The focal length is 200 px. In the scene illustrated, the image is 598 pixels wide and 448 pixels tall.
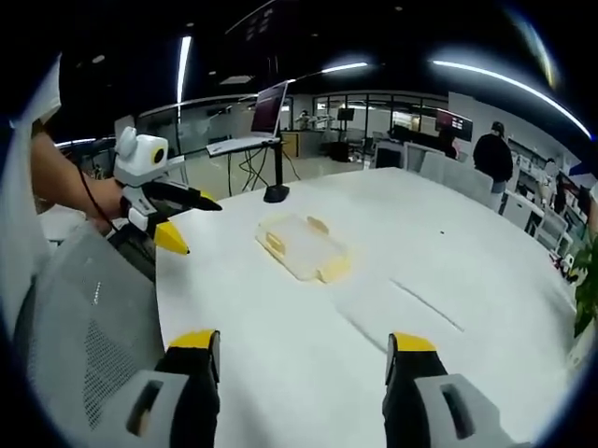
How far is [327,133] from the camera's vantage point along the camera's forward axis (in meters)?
4.540

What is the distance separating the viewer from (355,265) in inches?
12.39

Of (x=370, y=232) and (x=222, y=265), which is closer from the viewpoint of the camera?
(x=222, y=265)

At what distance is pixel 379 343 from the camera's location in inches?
7.71

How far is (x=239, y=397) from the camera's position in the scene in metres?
0.143

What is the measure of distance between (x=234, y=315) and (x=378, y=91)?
19.616 ft

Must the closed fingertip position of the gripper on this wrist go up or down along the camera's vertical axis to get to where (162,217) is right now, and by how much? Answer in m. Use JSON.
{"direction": "up", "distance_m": 0.083}

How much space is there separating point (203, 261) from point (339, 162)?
4.448m

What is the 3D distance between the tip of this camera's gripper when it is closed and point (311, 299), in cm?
13.3

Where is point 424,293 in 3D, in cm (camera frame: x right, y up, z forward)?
(19.2, -8.5, 25.3)

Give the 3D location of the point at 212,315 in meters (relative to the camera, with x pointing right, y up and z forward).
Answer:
(-0.116, -0.102, 0.228)

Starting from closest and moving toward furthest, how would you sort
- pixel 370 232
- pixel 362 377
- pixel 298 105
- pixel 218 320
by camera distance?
pixel 362 377 < pixel 218 320 < pixel 370 232 < pixel 298 105

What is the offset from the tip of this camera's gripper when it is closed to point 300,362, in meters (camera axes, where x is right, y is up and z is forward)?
(-0.011, -0.077, 0.054)

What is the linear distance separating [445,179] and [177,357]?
119.1 centimetres

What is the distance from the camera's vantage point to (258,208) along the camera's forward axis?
50.1cm

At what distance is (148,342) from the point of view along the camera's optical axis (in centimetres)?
18.4

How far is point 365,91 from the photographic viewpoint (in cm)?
412.9

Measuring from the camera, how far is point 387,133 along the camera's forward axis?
161.75 inches

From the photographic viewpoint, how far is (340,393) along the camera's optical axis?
14.9cm

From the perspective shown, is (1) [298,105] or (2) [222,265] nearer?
(2) [222,265]

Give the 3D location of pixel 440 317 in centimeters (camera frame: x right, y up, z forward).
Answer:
(19.9, -11.2, 21.1)

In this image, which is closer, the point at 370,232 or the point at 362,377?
the point at 362,377

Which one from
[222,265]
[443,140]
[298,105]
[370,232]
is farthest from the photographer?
[298,105]

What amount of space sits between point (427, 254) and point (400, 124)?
17.318 ft

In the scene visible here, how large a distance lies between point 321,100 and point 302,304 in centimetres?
634.7

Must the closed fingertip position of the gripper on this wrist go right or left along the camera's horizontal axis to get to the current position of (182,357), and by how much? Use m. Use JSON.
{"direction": "left", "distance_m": 0.065}

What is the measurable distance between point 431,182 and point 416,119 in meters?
4.568
